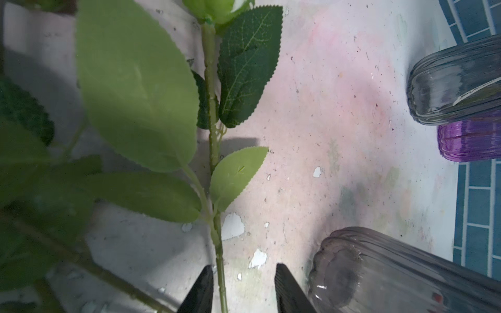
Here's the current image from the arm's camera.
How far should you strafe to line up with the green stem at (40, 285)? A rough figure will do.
9 centimetres left
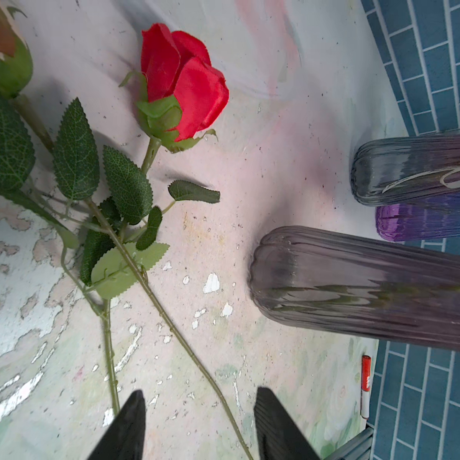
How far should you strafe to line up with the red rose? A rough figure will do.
1 centimetre left
